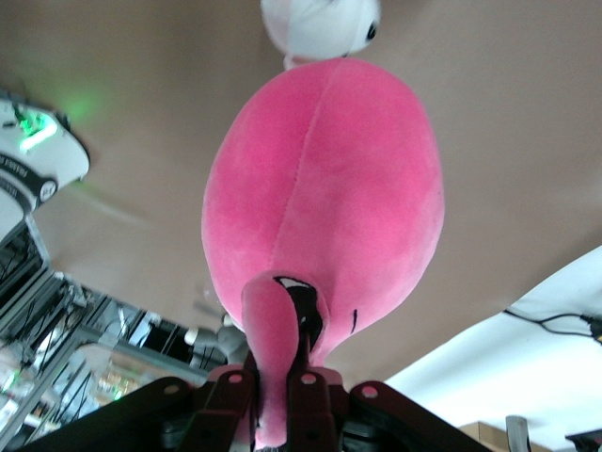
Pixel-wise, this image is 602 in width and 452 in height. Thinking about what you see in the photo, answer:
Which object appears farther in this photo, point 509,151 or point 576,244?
point 576,244

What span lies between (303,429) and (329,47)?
1.105ft

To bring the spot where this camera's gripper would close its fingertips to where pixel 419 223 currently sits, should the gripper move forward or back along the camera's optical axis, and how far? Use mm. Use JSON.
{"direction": "forward", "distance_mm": 22}

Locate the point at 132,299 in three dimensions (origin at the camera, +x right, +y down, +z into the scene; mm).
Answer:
(-574, 234, 1216)

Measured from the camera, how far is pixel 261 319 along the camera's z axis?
0.438ft

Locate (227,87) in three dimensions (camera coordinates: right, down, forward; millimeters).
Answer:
(-121, -226, 575)

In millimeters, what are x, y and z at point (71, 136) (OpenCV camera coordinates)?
(-463, -187, 719)

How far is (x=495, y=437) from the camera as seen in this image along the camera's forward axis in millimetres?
1231

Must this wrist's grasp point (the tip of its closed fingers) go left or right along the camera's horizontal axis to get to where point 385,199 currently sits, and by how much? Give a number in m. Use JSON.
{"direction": "right", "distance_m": 0.049}

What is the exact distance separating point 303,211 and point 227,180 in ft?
0.160

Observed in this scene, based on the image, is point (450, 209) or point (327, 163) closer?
point (327, 163)

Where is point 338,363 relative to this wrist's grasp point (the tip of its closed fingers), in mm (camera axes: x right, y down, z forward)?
(121, 362, 996)

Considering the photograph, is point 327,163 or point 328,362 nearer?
point 327,163

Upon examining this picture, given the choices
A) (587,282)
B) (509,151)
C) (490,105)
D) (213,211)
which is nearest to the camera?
(213,211)

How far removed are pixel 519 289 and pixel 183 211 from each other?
73.0 cm

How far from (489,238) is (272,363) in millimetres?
638

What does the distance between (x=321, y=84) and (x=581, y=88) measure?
0.441m

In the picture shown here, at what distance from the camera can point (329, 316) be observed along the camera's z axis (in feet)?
0.539

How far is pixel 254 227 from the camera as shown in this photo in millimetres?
173

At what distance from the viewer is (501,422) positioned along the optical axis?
3.946ft

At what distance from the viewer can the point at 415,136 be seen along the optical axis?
0.189 meters

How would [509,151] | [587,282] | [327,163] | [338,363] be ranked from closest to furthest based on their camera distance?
[327,163]
[509,151]
[587,282]
[338,363]

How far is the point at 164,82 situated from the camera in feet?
1.959

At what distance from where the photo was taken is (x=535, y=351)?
0.872 metres

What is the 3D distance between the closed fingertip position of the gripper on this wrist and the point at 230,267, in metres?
0.055

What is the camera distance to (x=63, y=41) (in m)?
0.590

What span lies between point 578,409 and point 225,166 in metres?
1.273
